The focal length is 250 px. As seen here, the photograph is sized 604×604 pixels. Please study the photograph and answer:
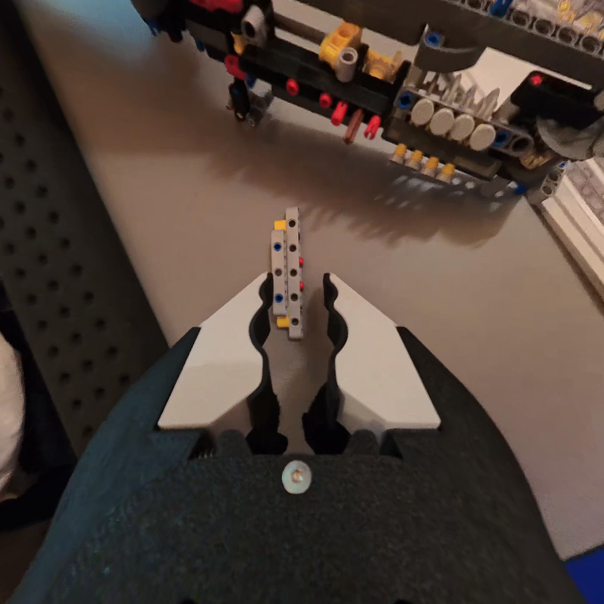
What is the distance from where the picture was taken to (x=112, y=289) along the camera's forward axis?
0.593 ft

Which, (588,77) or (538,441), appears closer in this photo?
(588,77)

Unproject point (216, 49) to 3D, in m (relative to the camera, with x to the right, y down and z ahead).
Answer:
(-0.046, -0.135, 0.136)

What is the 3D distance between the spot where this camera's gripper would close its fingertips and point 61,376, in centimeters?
19.3

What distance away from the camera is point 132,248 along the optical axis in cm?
19.6

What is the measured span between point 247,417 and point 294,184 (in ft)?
0.493

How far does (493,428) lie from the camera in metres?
0.062

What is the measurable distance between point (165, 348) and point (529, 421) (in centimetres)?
24.0

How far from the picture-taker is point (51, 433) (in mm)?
289

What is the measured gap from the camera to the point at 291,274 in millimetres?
169

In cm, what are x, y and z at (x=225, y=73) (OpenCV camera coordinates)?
(-5.3, -16.0, 17.7)

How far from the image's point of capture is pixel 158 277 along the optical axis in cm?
19.2

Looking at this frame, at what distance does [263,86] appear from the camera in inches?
6.85

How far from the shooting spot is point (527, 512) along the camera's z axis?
48 millimetres

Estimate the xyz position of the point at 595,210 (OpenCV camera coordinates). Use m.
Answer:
(0.158, -0.049, 0.136)

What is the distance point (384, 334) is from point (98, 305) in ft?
0.639

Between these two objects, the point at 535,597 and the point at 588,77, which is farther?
the point at 588,77

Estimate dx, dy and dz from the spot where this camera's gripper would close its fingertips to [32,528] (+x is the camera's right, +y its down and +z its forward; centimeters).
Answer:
(-26.4, 23.9, 9.7)

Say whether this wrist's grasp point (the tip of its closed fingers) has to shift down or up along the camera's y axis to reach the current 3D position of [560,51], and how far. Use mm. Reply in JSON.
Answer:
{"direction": "up", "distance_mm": 69}

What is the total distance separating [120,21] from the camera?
0.627 feet

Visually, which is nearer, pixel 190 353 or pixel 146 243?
pixel 190 353

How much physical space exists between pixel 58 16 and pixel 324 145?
24.5 cm

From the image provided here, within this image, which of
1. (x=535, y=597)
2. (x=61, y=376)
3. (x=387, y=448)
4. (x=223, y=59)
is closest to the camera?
(x=535, y=597)

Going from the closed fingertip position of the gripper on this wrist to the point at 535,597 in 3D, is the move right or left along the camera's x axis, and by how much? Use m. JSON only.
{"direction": "right", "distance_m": 0.035}

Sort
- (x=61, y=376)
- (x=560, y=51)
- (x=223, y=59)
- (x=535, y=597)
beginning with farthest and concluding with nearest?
(x=61, y=376) → (x=223, y=59) → (x=560, y=51) → (x=535, y=597)

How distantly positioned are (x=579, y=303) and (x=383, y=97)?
15.2 cm

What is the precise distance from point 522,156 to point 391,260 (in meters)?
0.074
